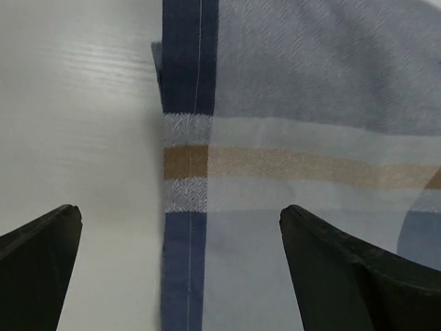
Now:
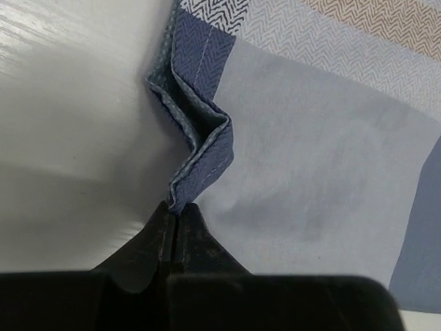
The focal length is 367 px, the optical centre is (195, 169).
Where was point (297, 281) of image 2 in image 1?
on the gripper
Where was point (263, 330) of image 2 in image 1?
on the gripper
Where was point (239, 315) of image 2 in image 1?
on the gripper
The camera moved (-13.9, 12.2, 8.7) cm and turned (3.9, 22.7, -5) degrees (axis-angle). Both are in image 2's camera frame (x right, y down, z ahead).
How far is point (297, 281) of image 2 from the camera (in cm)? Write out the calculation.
Same point in image 1: it moves with the camera, so can't triangulate
Depth by eye ~ 3.4 cm
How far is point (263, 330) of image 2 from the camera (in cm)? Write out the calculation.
Same point in image 1: it moves with the camera, so can't triangulate
Depth by eye ~ 3.1 cm
